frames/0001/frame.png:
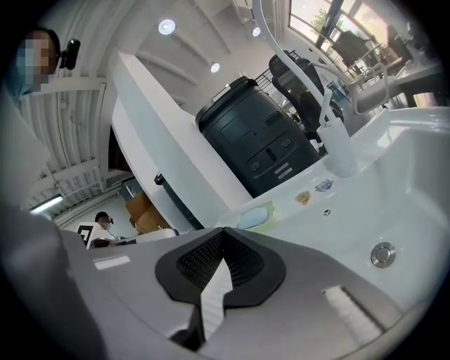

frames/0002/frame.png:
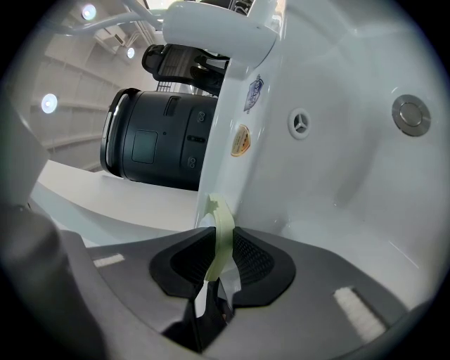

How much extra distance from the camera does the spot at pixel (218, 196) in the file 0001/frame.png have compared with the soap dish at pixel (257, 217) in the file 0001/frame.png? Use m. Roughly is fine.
~0.15 m

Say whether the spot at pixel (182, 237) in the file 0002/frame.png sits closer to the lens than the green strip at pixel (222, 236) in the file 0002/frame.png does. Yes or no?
Yes

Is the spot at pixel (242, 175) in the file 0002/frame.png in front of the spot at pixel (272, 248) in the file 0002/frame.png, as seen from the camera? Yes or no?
No

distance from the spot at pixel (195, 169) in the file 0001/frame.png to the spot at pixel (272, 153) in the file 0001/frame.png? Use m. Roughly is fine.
~0.44 m

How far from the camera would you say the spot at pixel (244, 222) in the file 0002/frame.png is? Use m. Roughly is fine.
~0.10 m

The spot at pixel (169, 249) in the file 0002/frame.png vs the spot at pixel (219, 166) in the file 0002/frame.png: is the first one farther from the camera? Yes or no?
No

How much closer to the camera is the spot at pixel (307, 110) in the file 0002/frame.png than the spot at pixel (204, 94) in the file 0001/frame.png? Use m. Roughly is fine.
4.24 m

